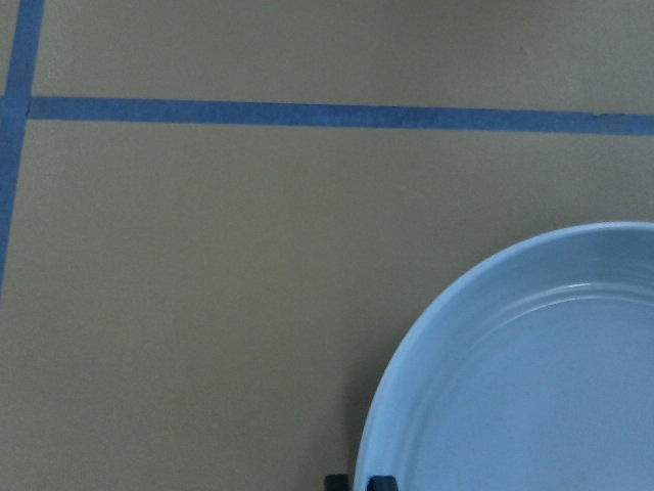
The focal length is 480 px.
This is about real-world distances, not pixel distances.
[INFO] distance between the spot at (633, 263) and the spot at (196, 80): 180 millimeters
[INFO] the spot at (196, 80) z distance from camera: 190 millimeters
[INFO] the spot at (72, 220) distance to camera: 176 millimeters
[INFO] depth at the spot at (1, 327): 167 millimeters
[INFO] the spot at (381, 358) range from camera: 173 millimeters
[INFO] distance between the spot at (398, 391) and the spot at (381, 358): 15 millimeters
